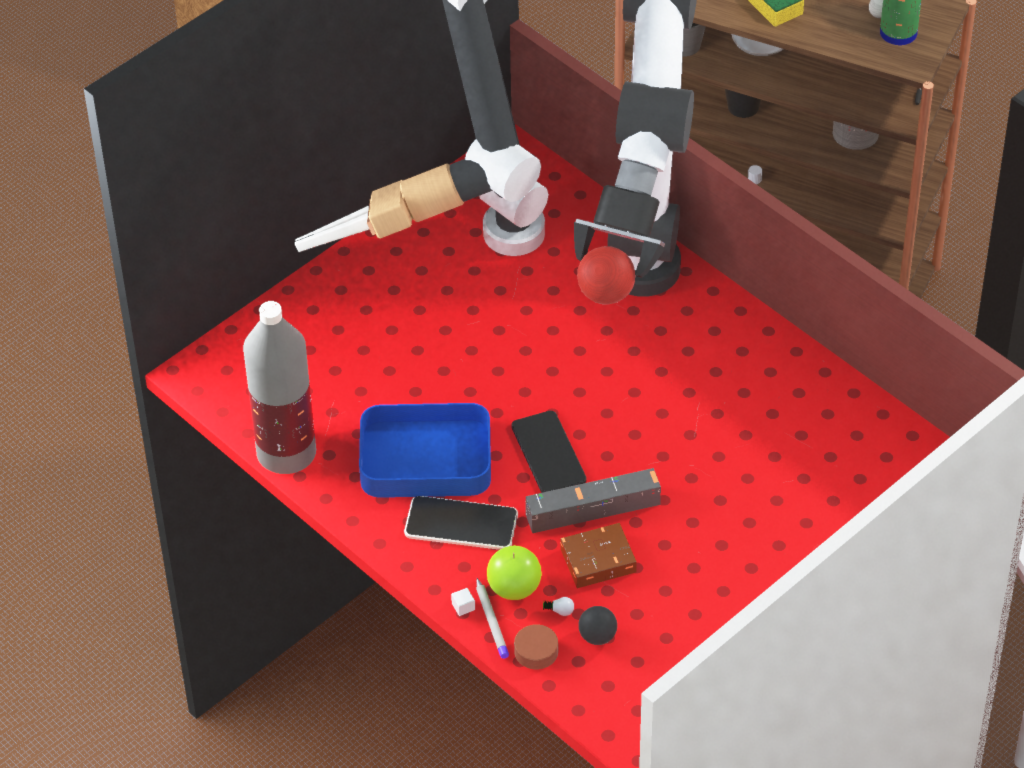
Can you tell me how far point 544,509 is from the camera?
436.1 cm

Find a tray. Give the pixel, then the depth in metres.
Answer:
(425, 450), 4.487 metres

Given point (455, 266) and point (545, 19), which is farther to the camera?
point (545, 19)

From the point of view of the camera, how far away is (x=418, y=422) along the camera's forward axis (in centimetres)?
452.1

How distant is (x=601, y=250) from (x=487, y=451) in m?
0.392

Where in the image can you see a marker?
(492, 620)

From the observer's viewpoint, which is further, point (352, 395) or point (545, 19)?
point (545, 19)

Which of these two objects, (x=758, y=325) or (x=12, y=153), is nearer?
(x=758, y=325)

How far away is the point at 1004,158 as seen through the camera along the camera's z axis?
514.7 centimetres

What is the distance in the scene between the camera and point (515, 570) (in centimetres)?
426.3

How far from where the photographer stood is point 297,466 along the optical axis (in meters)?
4.459

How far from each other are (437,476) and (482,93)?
1.887 ft

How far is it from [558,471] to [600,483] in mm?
86

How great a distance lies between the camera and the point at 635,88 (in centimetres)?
428.0

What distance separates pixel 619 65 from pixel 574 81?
2.735 ft

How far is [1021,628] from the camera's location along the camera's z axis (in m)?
5.373

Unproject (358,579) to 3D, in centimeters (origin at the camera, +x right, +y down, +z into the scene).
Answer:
(-27.1, 34.5, 541.0)

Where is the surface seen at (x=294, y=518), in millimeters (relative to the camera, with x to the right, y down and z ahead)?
(-365, 225, 5136)

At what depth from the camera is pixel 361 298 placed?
4687mm
